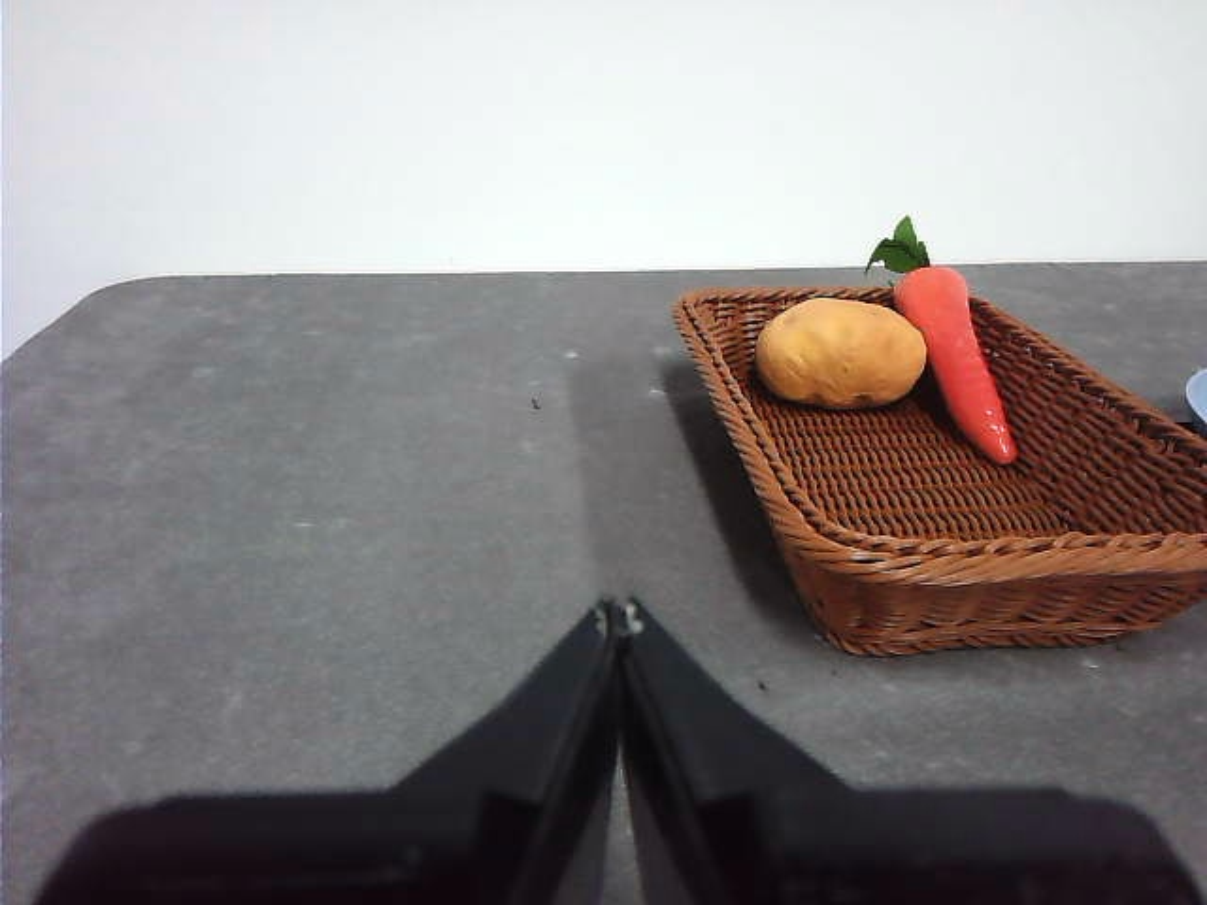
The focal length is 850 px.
Longest side of the yellow potato seen at (x=836, y=353) — how long in centimeters? Tell me briefly. Maybe 9.0 cm.
Which of the wicker basket seen at (x=919, y=545) and the yellow potato seen at (x=836, y=353) is at the greater distance from the camera? Tell me briefly. The yellow potato sits farther back.
Give your best guess for how wide the yellow potato seen at (x=836, y=353) is. In centimeters, please. Tell me briefly. Maybe 5.9 cm.
Depth reading at the carrot seen at (x=932, y=293) in centimeters? Tell me briefly. Roughly 49.7 cm.
